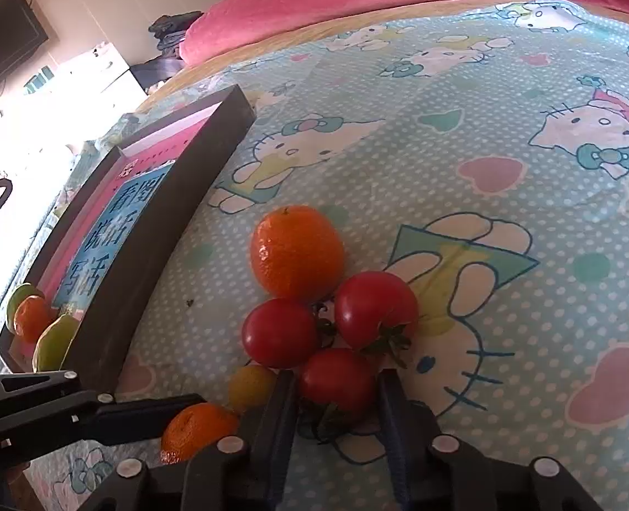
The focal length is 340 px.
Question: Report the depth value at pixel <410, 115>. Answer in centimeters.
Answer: 21.2 centimeters

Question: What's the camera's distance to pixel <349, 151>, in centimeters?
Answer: 20.7 centimeters

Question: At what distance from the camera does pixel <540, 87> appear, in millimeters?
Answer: 184 millimeters

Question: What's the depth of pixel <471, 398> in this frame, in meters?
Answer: 0.096 meters

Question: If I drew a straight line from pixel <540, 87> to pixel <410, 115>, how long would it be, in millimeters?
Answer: 104 millimeters

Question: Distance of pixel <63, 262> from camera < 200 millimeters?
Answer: no

